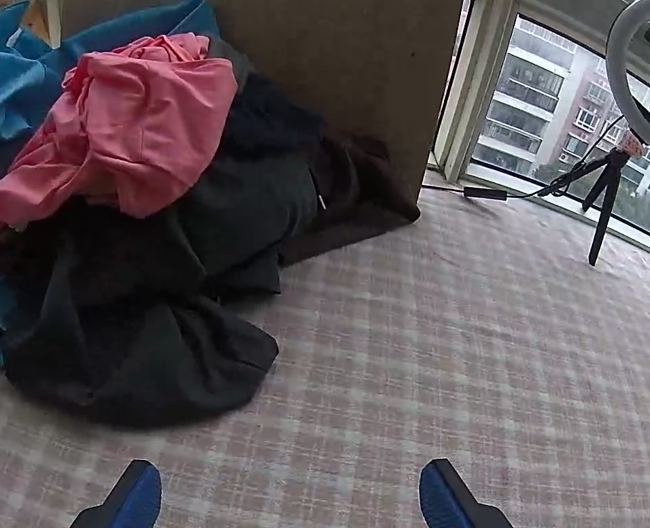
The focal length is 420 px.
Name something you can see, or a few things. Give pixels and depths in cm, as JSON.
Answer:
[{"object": "pink garment", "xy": [134, 129], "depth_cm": 27.5}, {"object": "brown board", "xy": [298, 41], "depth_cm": 48.6}, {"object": "tripod", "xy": [609, 188], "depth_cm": 55.4}, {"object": "plaid cloth", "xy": [366, 381], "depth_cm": 34.3}]

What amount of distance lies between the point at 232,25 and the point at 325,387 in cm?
45.8

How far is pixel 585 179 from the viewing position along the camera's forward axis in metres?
0.680

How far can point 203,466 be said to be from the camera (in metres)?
0.262

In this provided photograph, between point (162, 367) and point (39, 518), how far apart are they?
0.488ft

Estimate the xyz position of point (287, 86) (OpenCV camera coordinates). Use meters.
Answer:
(-0.044, -0.234, 0.515)

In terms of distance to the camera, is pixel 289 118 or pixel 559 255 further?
pixel 559 255

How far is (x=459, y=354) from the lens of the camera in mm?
382

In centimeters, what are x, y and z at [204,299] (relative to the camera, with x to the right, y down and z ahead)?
(-9.5, 2.7, 32.2)

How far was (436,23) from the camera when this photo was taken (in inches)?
18.18

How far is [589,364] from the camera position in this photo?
0.407m

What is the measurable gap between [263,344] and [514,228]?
448 millimetres

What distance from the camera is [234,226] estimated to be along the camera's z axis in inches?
12.77

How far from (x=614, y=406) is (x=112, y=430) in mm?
497

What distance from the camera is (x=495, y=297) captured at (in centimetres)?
46.0

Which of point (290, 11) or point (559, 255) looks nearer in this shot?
point (290, 11)

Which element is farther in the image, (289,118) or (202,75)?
(289,118)

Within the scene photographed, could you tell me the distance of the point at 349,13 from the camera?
1.527ft
